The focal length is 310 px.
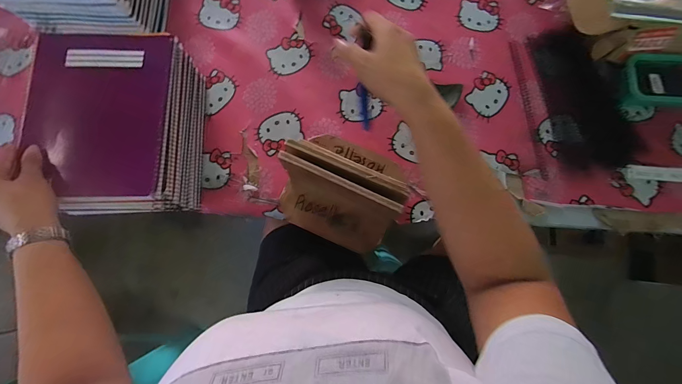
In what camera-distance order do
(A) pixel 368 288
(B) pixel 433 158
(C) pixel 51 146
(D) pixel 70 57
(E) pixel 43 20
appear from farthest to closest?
(C) pixel 51 146 → (E) pixel 43 20 → (D) pixel 70 57 → (A) pixel 368 288 → (B) pixel 433 158

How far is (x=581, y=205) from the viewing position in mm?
537

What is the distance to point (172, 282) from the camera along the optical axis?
1253 mm

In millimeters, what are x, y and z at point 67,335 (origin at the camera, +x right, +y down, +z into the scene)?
(-297, 155, 335)

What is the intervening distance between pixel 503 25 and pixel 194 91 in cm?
59.5

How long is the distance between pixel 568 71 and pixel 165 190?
0.727 metres

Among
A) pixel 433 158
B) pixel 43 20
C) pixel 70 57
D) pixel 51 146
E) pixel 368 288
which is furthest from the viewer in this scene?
pixel 51 146

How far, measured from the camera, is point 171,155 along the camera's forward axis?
0.459 meters

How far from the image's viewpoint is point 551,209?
541mm

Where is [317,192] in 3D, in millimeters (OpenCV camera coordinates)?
(-41, 0, 533)

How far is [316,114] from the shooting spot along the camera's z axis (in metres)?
0.571

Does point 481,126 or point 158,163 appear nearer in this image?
point 158,163

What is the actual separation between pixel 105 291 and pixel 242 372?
1.266 m

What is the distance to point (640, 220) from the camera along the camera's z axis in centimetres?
52.1

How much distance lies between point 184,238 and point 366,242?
1025 mm

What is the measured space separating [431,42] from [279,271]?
1.708 feet

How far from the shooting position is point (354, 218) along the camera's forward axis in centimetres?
52.6

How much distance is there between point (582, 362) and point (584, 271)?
0.964 m

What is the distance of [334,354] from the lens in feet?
0.790

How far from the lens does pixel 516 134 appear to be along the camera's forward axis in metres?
0.561

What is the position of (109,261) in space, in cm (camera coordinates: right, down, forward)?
(-87.8, 26.5, 117.2)

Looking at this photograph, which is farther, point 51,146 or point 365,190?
point 51,146

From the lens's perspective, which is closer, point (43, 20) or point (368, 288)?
point (368, 288)
